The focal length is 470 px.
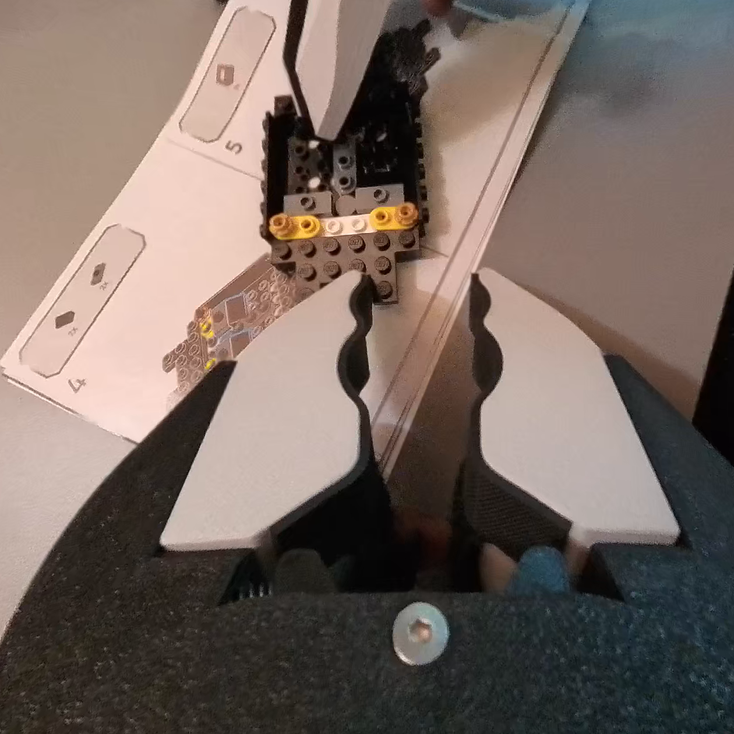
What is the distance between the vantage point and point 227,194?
0.17 m

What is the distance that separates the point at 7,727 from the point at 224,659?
2.2 cm

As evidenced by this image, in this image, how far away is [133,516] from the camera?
0.07 m

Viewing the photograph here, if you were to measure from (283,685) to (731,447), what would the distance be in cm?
13.9

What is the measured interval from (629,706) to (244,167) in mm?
176

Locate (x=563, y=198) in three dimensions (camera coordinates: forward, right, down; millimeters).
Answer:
(148, 68, -58)

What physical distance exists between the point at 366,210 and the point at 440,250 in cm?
2.8

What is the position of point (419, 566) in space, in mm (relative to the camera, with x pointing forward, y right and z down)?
(140, 16, 55)

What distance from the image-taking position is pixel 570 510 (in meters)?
0.07

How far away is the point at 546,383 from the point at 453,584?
0.254ft

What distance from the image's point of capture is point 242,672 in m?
0.05

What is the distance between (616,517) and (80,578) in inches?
2.76

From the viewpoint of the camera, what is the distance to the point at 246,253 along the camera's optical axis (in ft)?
0.54

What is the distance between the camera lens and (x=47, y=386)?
167 millimetres

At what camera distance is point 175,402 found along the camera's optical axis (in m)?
0.16

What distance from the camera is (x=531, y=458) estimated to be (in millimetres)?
73

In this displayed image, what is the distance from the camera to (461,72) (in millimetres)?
159

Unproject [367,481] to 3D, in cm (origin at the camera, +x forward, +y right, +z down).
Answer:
(7.9, 0.1, 1.8)
